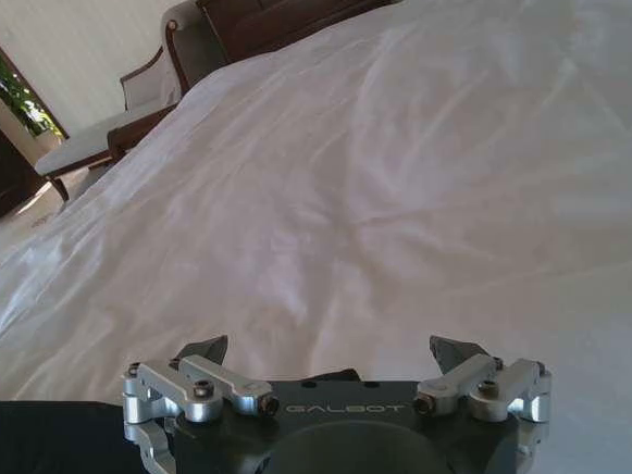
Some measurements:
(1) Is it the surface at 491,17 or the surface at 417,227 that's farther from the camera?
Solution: The surface at 491,17
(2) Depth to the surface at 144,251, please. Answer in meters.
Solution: About 0.52 metres
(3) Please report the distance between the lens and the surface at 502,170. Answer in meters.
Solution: About 0.37 metres
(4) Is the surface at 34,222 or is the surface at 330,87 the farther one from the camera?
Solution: The surface at 34,222
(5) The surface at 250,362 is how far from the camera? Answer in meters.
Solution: About 0.31 metres
